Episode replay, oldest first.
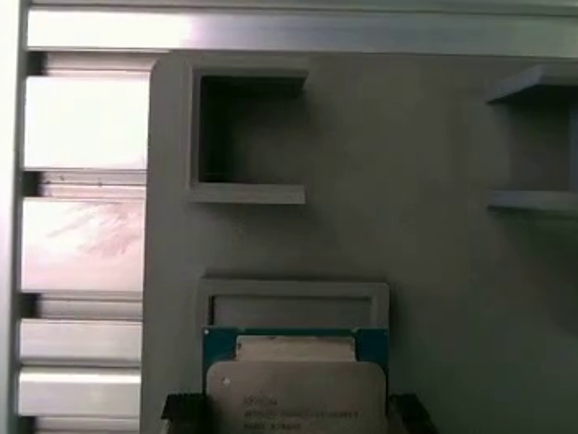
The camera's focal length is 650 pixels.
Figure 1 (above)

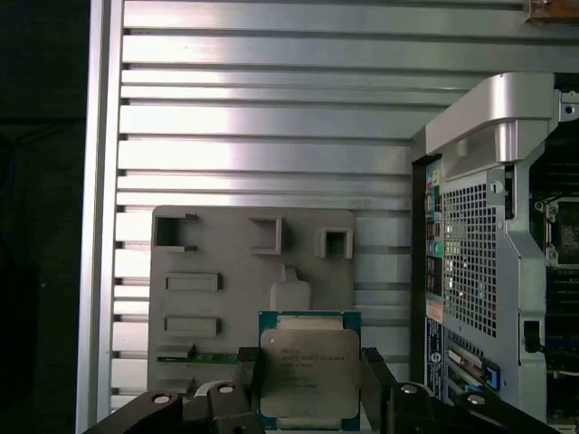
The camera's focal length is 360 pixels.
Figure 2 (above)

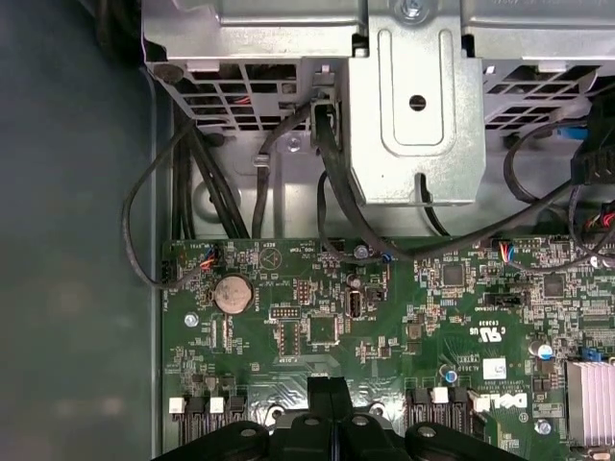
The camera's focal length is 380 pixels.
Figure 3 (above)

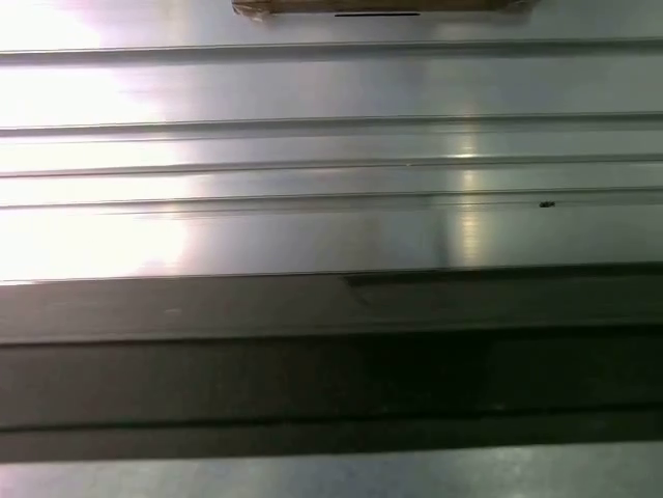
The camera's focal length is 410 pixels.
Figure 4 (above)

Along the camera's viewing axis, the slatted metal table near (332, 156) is 9 inches out.
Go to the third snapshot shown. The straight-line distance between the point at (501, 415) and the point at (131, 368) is 8 inches.
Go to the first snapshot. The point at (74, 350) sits 8 inches from the camera.
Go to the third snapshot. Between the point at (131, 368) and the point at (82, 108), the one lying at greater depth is the point at (131, 368).
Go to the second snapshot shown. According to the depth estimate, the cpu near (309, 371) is 6 inches from the camera.
